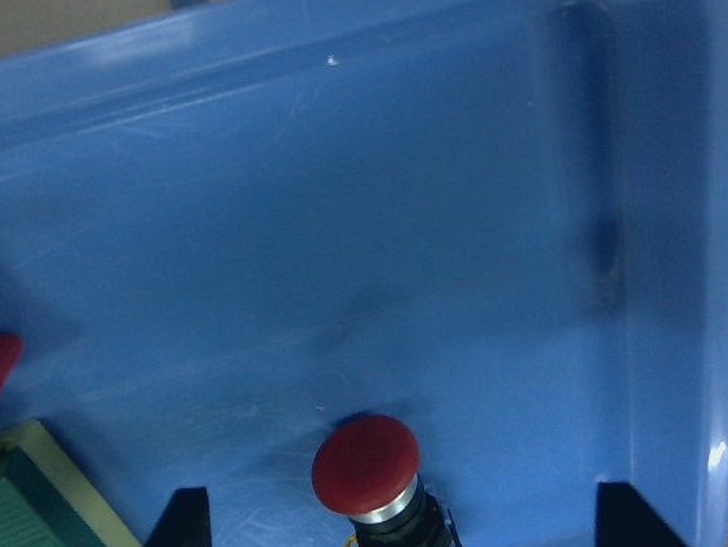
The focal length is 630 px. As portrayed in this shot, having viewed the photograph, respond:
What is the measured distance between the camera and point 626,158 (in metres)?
0.202

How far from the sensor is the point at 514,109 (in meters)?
0.193

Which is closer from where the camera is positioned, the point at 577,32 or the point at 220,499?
the point at 577,32

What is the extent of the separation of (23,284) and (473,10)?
0.507 ft

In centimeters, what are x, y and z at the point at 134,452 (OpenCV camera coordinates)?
(-8.2, 6.4, 22.4)

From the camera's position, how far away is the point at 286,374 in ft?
0.724

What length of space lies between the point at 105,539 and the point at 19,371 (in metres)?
0.068

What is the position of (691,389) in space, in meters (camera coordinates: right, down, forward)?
(0.111, 0.039, 0.217)

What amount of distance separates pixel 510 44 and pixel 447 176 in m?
0.042

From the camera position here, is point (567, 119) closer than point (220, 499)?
Yes

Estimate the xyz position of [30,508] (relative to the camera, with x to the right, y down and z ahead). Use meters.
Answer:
(-0.102, 0.072, 0.192)

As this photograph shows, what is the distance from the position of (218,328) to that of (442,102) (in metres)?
0.101

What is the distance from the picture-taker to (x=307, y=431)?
0.764ft

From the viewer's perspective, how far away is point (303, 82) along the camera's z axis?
0.179 meters

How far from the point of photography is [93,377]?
208mm

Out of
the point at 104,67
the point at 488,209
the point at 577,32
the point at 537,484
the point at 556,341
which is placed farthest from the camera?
the point at 537,484

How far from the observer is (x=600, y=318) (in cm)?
23.2

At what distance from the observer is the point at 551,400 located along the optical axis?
24.5 cm

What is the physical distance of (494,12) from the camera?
17.6cm

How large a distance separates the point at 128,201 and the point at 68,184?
0.056ft

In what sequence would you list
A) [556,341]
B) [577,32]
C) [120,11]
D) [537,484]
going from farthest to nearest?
1. [537,484]
2. [556,341]
3. [577,32]
4. [120,11]

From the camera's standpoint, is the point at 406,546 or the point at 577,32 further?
the point at 406,546

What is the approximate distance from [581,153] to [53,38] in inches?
6.21
